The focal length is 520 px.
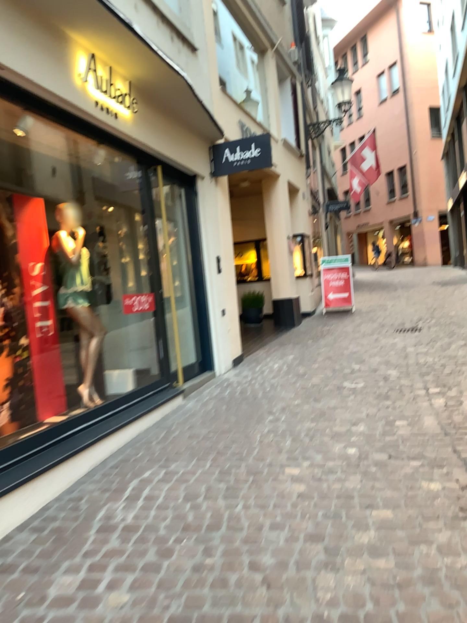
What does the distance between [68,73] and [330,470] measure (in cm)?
305

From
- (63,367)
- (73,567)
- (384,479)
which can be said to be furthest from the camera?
(63,367)

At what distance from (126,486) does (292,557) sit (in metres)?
1.20

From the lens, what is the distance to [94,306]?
14.9 feet

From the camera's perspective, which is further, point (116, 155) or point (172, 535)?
point (116, 155)

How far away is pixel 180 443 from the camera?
12.3 feet

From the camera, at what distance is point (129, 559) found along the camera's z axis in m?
2.32

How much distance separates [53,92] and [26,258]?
1334 millimetres

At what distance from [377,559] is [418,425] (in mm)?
1738

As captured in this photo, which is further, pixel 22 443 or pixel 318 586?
pixel 22 443

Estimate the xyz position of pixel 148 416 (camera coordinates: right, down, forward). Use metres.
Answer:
(-0.71, 0.94, 4.39)

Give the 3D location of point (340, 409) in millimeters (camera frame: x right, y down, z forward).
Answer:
(892, 860, 4293)

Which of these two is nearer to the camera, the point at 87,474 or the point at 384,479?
the point at 384,479

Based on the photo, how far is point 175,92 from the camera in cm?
462

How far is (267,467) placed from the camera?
3230mm

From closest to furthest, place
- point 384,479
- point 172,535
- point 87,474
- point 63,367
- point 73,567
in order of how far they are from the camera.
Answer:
point 73,567 → point 172,535 → point 384,479 → point 87,474 → point 63,367

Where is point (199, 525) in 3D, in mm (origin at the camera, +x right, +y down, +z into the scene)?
(-163, 1094, 2576)

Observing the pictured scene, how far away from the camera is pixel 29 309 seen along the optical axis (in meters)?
4.05

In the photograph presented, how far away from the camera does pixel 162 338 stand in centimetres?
495

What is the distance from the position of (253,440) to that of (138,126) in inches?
108

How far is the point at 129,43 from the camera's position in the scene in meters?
3.70

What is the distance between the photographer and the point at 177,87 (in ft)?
15.0

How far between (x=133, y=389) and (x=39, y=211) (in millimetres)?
1715
